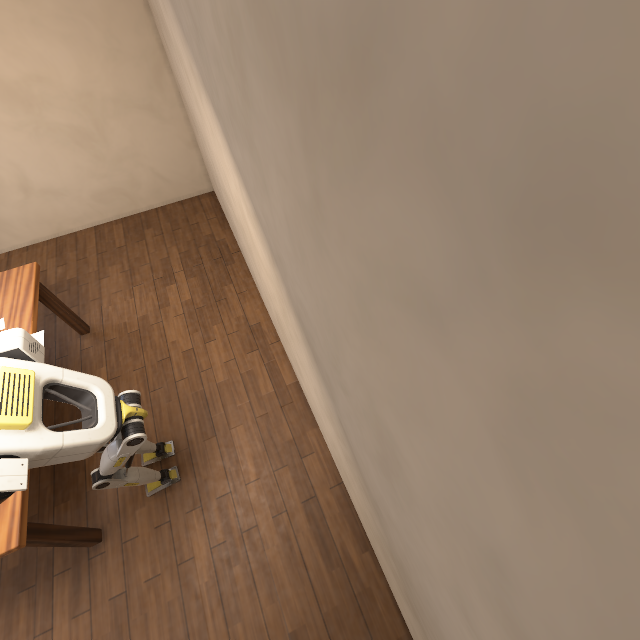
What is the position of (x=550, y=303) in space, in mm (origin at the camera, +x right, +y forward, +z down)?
(149, 219, -11)

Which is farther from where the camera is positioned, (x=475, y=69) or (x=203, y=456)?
(x=203, y=456)

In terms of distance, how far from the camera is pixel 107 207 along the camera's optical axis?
3753mm

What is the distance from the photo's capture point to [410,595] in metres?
1.287

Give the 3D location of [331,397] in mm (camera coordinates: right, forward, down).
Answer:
(44, 1303, 299)

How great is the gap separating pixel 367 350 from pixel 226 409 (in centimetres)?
216.2

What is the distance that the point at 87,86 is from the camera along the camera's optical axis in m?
2.930

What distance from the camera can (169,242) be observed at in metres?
3.627

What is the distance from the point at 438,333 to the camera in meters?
0.366

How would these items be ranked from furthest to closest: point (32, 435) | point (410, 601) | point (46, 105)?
point (46, 105) → point (410, 601) → point (32, 435)

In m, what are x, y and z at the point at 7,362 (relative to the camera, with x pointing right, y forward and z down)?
(-1.249, 1.351, 0.170)

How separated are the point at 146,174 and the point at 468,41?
422.0 centimetres

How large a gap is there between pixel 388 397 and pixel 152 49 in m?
3.732

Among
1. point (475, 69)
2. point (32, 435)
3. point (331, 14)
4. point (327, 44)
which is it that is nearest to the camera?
point (475, 69)

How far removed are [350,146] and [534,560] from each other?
495 mm

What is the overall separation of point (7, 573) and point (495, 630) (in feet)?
9.262

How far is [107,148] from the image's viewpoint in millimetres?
3334

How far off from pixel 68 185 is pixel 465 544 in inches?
172.30

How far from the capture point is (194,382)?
105.76 inches

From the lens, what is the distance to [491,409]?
0.326 meters

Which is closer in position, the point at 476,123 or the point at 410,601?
the point at 476,123

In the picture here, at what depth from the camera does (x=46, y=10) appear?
251.8cm
